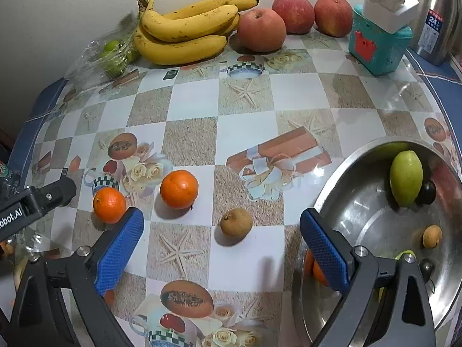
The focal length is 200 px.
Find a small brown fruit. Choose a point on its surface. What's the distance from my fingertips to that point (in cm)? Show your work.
Where the fingertips would meet: at (221, 209), depth ≈ 12.9 cm
Small brown fruit: at (236, 221), depth ≈ 15.2 cm
Forward = object depth − fingertip depth = 15.2 − 12.9 = 2.3 cm
Right of the fingertips ≈ 1.2 cm
Down from the fingertips ≈ 1.7 cm
Total distance = √(forward² + right² + down²) = √(2.3² + 1.2² + 1.7²) = 3.1 cm
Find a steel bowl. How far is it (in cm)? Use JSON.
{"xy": [350, 204], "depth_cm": 15.1}
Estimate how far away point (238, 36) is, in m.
0.253
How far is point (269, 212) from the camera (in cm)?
17.0
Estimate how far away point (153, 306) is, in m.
0.148
